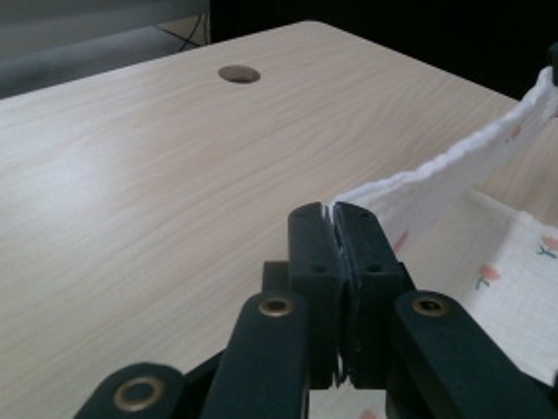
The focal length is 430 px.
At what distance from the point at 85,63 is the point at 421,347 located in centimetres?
208.0

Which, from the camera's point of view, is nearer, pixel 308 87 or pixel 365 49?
pixel 308 87

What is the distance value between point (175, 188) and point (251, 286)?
0.365 feet

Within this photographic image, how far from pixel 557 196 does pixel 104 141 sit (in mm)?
413

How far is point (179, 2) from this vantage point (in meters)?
1.770

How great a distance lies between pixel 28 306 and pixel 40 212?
0.080 metres

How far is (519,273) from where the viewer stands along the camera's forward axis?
12.05 inches

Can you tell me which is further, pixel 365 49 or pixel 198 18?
pixel 198 18

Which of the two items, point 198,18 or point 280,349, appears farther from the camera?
point 198,18

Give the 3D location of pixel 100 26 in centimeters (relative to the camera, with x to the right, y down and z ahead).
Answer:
(-64.8, -66.6, 155.6)

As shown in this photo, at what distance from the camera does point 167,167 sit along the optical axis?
35.2 cm

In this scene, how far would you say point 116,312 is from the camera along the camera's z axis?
9.70 inches

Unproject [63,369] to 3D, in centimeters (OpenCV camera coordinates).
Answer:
(-11.0, 8.2, 21.8)

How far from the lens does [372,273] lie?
7.5 cm

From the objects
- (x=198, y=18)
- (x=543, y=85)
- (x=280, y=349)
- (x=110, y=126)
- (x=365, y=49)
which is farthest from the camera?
(x=198, y=18)

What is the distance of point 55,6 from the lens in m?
1.399

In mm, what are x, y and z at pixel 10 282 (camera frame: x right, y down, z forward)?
(-159, 44, 253)

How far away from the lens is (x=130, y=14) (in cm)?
162.4

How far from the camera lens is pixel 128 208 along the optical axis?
312 millimetres

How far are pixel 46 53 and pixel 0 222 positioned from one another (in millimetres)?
1904

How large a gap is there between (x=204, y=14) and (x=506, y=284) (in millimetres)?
2049

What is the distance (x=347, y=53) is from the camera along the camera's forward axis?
589mm

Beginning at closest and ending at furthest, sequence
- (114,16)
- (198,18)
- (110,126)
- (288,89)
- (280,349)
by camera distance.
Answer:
(280,349) → (110,126) → (288,89) → (114,16) → (198,18)
